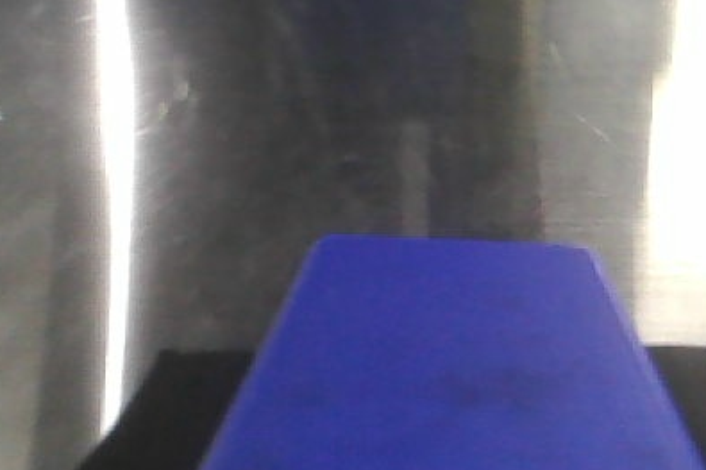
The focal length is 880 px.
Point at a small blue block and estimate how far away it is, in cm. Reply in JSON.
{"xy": [454, 447], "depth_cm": 7.1}
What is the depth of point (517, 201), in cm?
23.3
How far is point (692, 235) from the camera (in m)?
0.235
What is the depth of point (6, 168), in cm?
22.7
